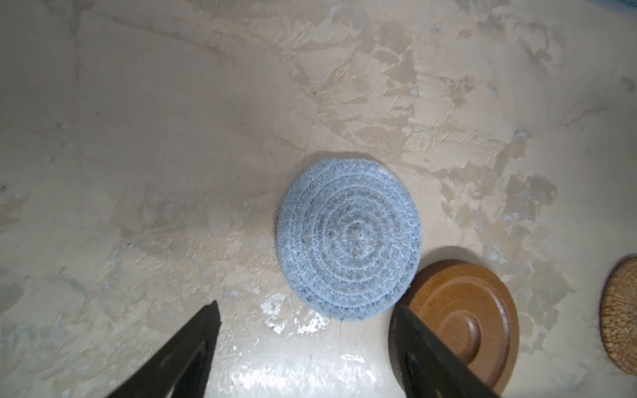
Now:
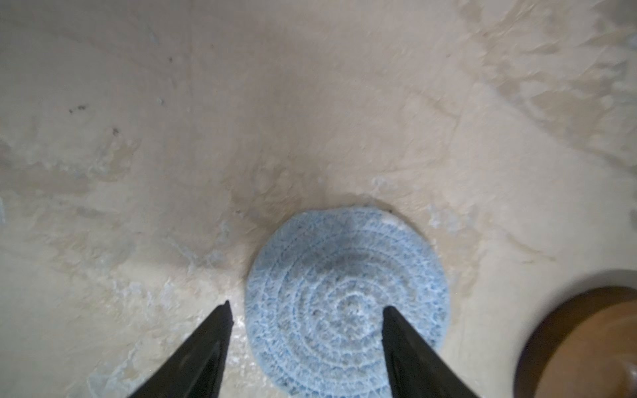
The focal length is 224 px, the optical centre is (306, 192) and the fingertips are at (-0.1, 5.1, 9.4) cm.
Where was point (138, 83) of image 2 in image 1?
[27, 146]
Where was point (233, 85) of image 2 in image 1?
[117, 141]
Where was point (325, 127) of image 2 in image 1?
[201, 167]
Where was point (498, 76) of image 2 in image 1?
[329, 119]
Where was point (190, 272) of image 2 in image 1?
[82, 305]
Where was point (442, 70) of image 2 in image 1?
[287, 118]
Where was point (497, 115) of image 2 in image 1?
[333, 146]
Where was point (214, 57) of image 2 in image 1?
[99, 121]
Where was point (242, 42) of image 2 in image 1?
[124, 109]
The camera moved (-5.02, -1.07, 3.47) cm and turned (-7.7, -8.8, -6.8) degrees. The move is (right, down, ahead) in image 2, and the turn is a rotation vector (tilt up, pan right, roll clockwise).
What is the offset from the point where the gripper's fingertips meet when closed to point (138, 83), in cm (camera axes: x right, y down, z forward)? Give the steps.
Same point in image 1: (27, 146)
Lens distortion: small
Corrected for the turn = (27, 146) rotated by (7.7, 8.8, 6.8) degrees = (100, 96)
Shift in x = 100 - 138 = -38 px
Pixels from centre = 100 - 306 = -206 px
Depth = (focal length × move right - pixels from centre × move ahead) / shift = (224 × (-5.02) - (-206) × 3.47) / (-38) = (-1124.48 - (-714.82)) / (-38) = -409.66 / (-38) = 10.8 cm
Right of the camera ≈ -8.1 cm
Down from the camera ≈ -4.9 cm
From the fingertips = (right, down, depth) - fingertips = (-8.1, -4.9, 10.8) - (-0.1, 5.1, 9.4) = (-8.0, -10.0, 1.4) cm
Would closing now pinch that exact spot? no
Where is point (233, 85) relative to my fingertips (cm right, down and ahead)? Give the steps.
Same point in image 1: (117, 141)
Lens distortion: small
Corrected for the turn = (117, 141) rotated by (7.7, 8.8, 6.8) degrees = (171, 96)
Shift in x = 171 - 233 = -62 px
Pixels from centre = 171 - 306 = -135 px
Depth = (focal length × move right - pixels from centre × move ahead) / shift = (224 × (-5.02) - (-135) × 3.47) / (-62) = (-1124.48 - (-468.45)) / (-62) = -656.03 / (-62) = 10.6 cm
Right of the camera ≈ -3.4 cm
Down from the camera ≈ -4.7 cm
From the fingertips = (right, down, depth) - fingertips = (-3.4, -4.7, 10.6) - (-0.1, 5.1, 9.4) = (-3.3, -9.8, 1.2) cm
Would closing now pinch that exact spot? no
